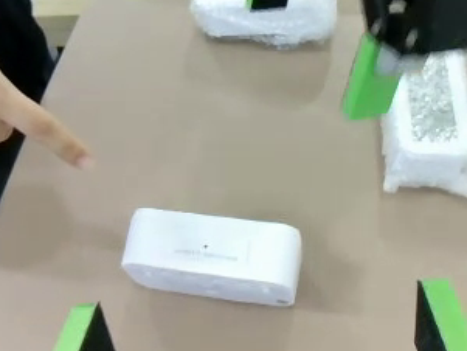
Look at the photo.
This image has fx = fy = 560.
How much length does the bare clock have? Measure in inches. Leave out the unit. 5.3
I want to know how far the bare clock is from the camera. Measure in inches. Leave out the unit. 16.1
